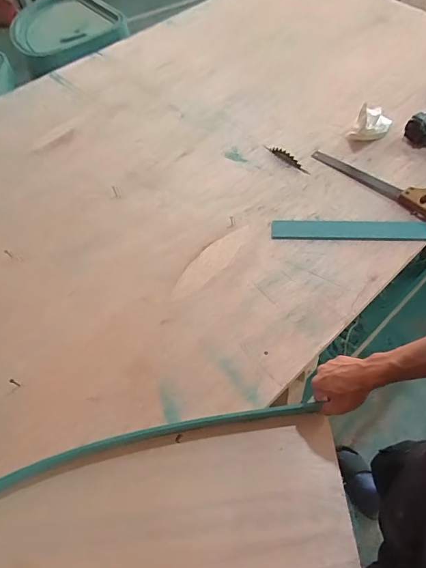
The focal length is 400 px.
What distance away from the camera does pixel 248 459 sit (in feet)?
2.054

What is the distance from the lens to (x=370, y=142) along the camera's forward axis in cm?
107.7

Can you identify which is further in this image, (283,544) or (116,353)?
(116,353)

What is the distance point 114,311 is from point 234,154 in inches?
21.22

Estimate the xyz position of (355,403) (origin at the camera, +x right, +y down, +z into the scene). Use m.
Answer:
(0.220, 0.186, 0.579)

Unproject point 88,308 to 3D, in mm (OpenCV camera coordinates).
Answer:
(-246, 57, 852)

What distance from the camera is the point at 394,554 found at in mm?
484

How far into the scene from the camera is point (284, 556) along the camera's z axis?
538 mm

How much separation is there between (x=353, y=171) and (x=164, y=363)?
2.197 ft

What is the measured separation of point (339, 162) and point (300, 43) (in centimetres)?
49.1

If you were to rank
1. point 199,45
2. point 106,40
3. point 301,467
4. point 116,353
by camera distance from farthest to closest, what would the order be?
point 106,40, point 199,45, point 116,353, point 301,467

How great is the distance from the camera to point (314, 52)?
4.234 ft

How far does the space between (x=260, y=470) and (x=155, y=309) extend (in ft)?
1.275

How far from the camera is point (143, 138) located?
1197 millimetres

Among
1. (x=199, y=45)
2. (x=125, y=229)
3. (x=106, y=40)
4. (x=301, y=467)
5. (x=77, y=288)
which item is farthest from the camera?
(x=106, y=40)

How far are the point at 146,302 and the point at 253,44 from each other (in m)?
0.968

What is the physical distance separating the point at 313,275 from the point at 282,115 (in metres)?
0.553

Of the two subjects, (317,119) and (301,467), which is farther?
(317,119)

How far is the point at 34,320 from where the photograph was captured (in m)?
0.850

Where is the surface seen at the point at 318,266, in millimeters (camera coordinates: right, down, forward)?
(232, -34, 868)

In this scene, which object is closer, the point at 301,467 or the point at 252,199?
the point at 301,467

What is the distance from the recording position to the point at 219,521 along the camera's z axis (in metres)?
0.574

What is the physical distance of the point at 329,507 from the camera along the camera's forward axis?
1.861 feet
